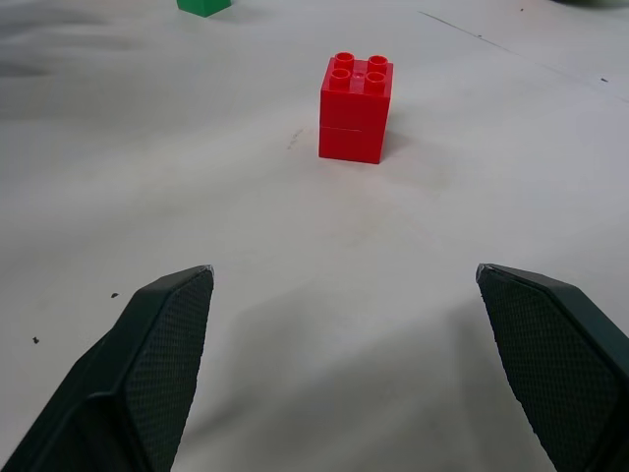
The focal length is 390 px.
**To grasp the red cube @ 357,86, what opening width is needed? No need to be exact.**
Roughly 3 cm.

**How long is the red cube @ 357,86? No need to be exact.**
Roughly 5 cm at its longest.

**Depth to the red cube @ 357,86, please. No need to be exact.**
Somewhere near 18 cm.

